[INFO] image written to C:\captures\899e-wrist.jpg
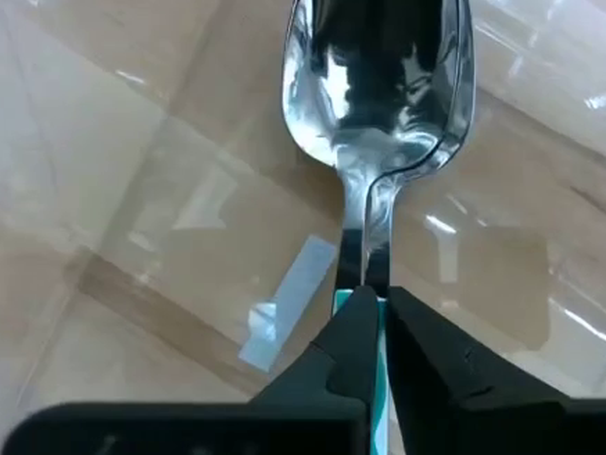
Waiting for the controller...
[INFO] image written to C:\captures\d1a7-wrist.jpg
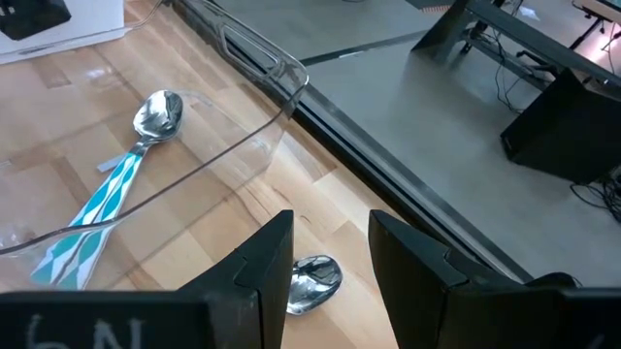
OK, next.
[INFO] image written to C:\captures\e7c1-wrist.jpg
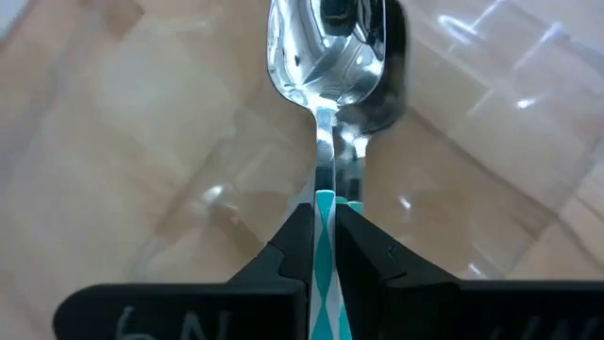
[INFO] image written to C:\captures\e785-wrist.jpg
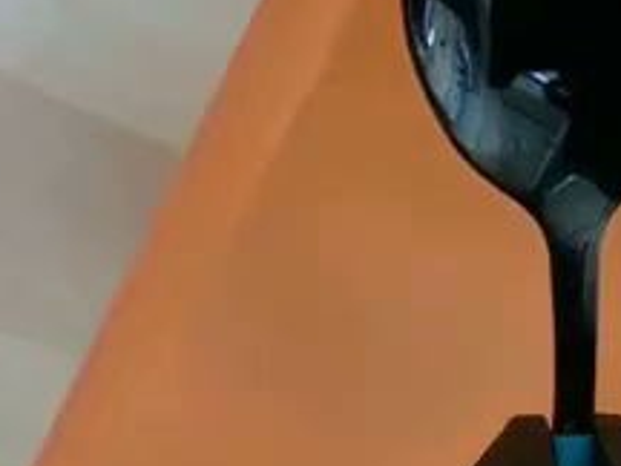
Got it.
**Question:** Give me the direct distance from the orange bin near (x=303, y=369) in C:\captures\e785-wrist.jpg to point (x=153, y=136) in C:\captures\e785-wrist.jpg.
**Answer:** 5.0 centimeters

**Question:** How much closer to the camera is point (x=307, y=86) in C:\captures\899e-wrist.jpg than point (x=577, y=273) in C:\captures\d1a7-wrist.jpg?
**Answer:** 148.0 centimeters

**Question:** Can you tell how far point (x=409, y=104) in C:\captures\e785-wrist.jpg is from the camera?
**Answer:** 16.3 centimeters

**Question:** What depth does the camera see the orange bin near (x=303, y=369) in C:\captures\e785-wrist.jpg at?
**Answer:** 17.9 centimeters

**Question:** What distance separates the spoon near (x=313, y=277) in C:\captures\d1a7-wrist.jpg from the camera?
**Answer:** 25.5 centimeters

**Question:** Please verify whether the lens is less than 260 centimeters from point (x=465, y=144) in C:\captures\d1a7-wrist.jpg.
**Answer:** yes

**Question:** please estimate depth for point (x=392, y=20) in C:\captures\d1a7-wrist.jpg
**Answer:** 304.5 centimeters

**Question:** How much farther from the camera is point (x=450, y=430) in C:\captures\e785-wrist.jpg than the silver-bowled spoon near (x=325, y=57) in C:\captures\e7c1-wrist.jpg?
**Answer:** 6.8 centimeters

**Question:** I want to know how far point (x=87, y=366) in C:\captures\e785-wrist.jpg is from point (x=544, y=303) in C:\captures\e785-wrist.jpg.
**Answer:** 8.5 centimeters

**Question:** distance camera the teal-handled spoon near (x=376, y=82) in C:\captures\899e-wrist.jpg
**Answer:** 10.1 centimeters

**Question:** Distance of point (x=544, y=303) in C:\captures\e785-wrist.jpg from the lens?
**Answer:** 17.2 centimeters

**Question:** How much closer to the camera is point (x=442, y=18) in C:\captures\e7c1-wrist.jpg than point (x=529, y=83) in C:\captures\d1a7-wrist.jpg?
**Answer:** 244.8 centimeters

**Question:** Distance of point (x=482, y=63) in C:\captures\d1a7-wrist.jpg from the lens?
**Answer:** 293.7 centimeters

